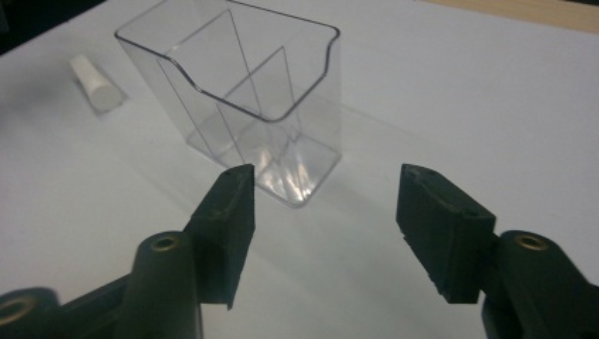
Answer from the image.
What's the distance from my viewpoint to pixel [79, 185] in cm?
25.5cm

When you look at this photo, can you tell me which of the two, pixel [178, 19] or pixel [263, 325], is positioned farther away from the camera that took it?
pixel [178, 19]

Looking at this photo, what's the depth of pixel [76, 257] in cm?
21.5cm

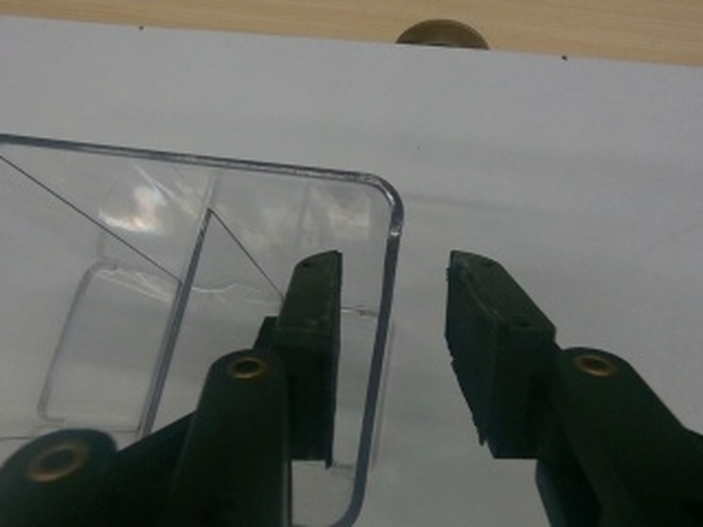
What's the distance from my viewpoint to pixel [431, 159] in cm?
19.5cm

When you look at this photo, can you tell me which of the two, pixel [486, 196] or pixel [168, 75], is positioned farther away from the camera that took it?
pixel [168, 75]

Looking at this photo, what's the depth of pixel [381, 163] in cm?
19.6cm

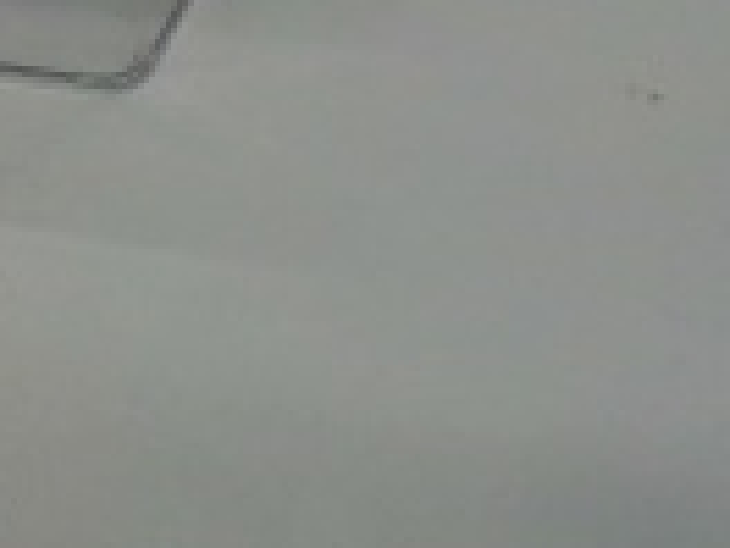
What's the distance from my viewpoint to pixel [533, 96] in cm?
22.4cm

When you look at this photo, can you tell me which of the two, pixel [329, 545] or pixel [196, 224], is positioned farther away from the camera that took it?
pixel [196, 224]

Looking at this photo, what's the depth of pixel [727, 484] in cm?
17.3cm

